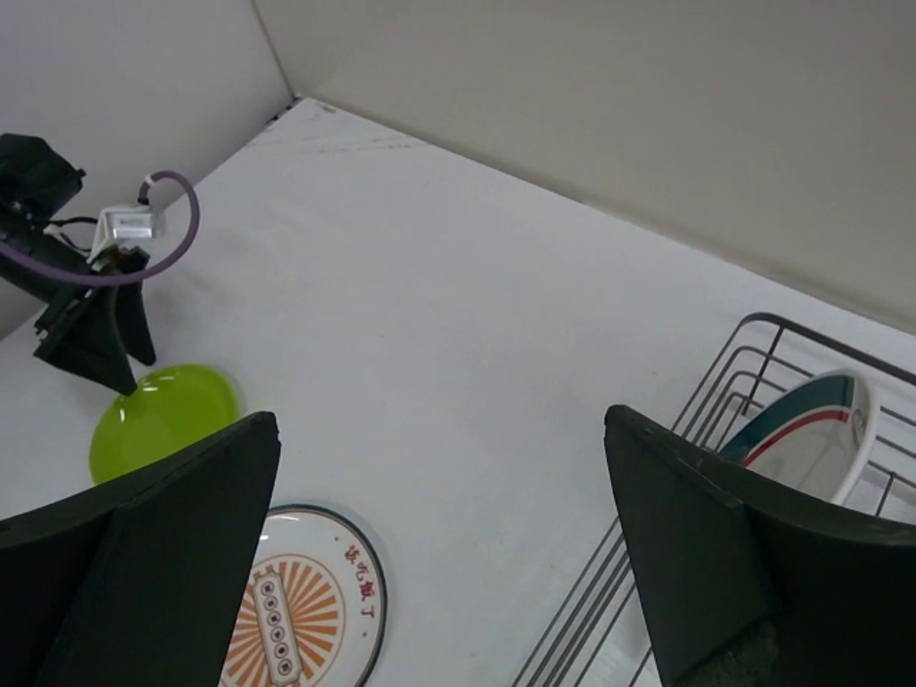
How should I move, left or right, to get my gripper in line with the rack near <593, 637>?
Right.
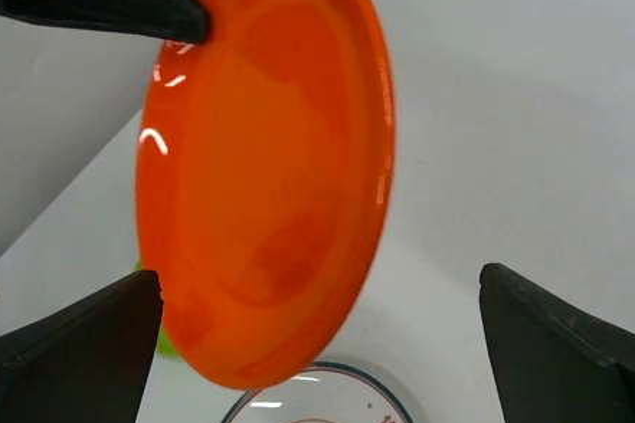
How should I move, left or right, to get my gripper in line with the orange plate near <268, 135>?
Left.
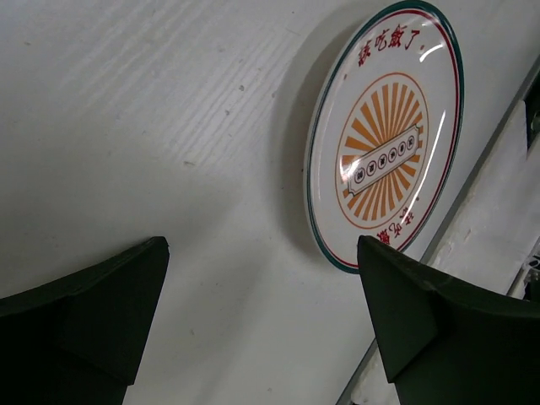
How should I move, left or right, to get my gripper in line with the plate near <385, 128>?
Right.
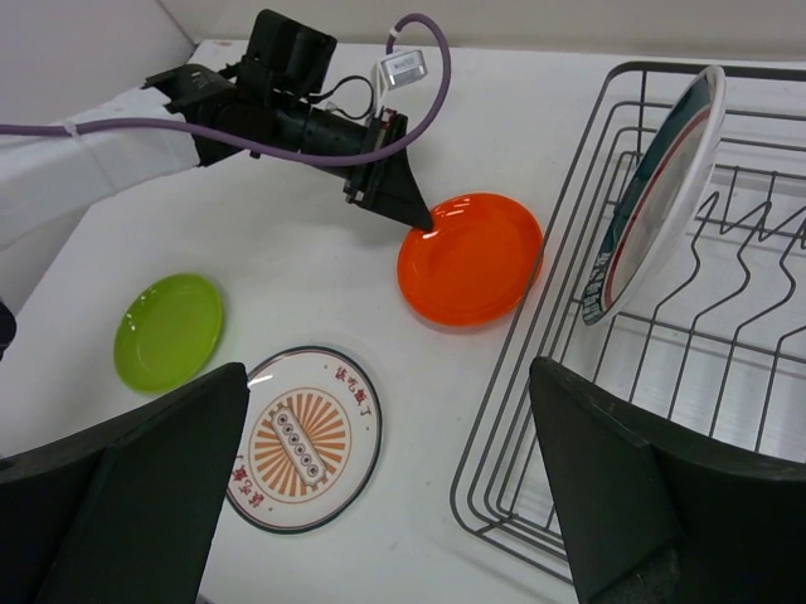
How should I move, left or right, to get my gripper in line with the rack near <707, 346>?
Right.
